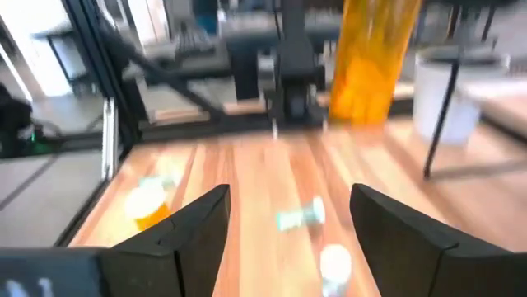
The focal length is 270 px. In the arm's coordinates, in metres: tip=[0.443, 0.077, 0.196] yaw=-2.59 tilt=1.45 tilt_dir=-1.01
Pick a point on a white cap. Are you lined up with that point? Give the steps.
White cap: pixel (145, 199)
Going straight down, the gripper lands: below the picture
Offset right in the picture ≈ -0.171 m
Offset up in the picture ≈ 0.170 m
Picture right, in the arm's axes = (cos(yaw), sin(yaw)) = (cos(-2.59), sin(-2.59)) = (-0.852, -0.524)
Picture up, in the arm's axes = (-sin(yaw), cos(yaw)) = (0.524, -0.852)
Move = offset right * picture right + offset up * picture up = -0.171 * (-0.852, -0.524) + 0.170 * (0.524, -0.852) = (0.235, -0.055) m
Target = tip + move = (0.443, 0.077) + (0.235, -0.055) = (0.678, 0.022) m
Length of the move = sqrt(0.235^2 + (-0.055)^2) = 0.241 m
Lined up (within 0.02 m)? 0.241 >= 0.02, so no
